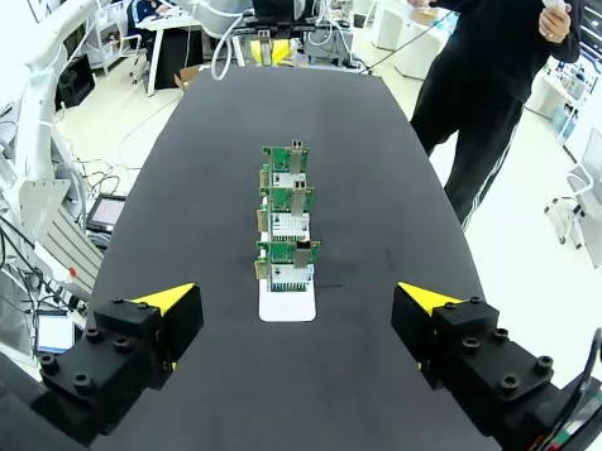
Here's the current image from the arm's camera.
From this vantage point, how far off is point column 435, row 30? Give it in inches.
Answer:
81.5 in
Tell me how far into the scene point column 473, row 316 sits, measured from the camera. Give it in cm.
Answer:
7.4 cm
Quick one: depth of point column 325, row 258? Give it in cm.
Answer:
42.8 cm
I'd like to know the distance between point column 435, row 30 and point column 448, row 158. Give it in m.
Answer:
1.617 m
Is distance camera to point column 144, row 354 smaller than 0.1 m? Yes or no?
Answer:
Yes
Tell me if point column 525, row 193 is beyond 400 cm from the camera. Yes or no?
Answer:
No
